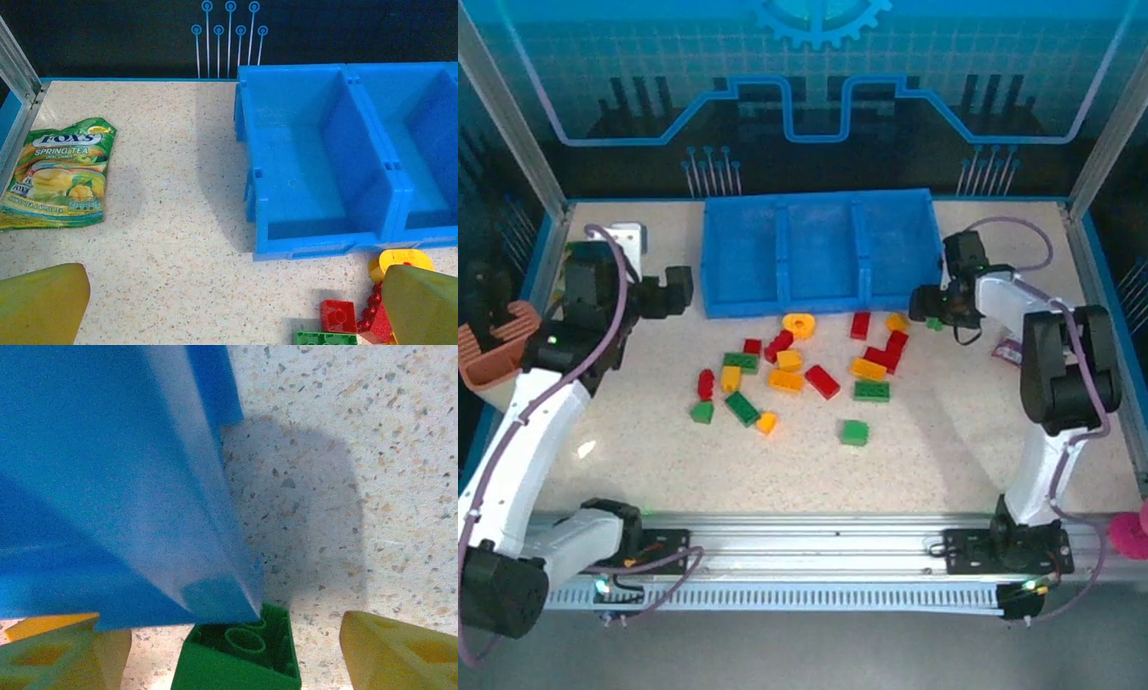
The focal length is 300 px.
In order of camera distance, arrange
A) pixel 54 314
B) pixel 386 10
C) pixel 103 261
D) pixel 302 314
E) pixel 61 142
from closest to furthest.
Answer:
pixel 54 314 < pixel 302 314 < pixel 103 261 < pixel 61 142 < pixel 386 10

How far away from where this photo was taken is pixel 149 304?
0.338 m

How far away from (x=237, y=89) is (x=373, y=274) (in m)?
0.289

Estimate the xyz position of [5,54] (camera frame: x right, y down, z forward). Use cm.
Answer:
(-36.5, -19.2, 47.9)

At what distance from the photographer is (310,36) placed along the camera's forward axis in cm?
50.3

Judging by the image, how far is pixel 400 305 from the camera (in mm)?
84

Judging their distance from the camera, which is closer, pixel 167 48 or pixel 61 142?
pixel 61 142

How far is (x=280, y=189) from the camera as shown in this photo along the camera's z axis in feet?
1.390

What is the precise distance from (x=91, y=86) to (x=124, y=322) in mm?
398

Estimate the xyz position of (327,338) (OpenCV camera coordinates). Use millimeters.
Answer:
(104, 175, 310)

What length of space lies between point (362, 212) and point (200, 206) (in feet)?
0.684

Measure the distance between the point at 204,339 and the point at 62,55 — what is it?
20.16 inches

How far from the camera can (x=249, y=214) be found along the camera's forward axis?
384mm

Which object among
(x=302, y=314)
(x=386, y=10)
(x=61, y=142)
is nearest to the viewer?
(x=302, y=314)

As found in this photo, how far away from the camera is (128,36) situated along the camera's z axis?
0.495m

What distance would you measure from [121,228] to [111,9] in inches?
13.25

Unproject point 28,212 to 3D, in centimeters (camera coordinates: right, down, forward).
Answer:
(-25.4, 5.0, 37.1)

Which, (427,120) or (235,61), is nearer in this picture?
(427,120)

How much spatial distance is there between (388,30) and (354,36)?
57 mm

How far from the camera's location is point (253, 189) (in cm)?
31.5

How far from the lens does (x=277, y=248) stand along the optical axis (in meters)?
0.323

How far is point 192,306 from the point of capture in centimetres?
33.8

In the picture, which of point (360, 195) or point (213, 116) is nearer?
point (360, 195)
